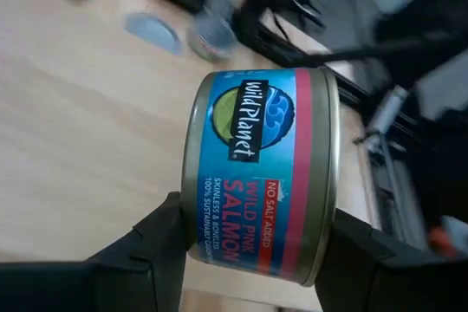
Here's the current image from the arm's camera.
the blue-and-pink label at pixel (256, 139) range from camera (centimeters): 8
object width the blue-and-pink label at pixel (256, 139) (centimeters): 3
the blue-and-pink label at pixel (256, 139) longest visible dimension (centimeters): 6
